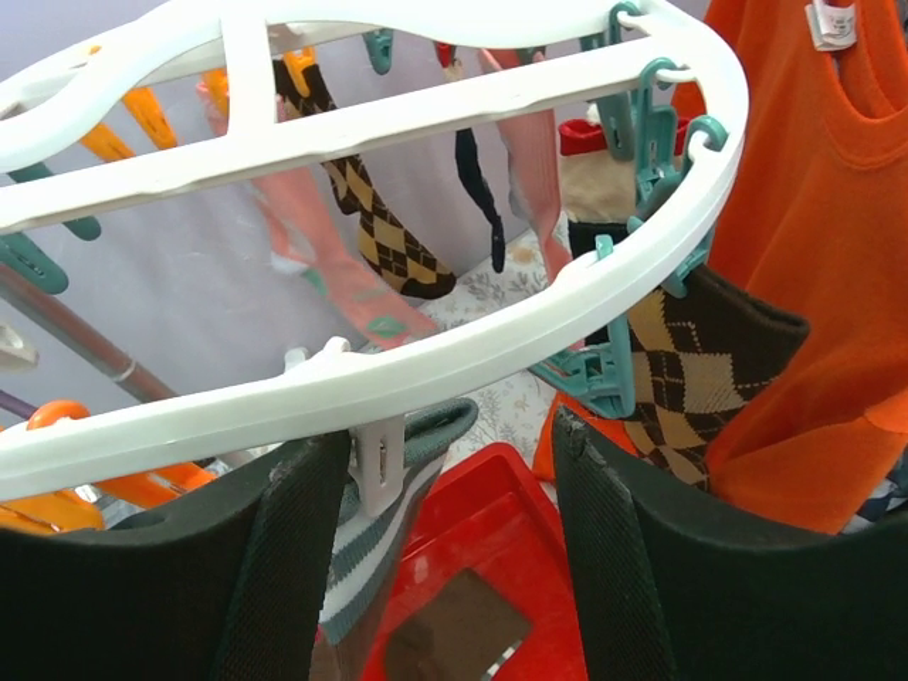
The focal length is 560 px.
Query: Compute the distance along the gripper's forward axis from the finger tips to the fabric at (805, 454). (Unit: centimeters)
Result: I'd say 4.0 cm.
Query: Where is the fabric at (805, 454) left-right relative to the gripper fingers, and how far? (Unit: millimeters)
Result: Something like 156 mm right.
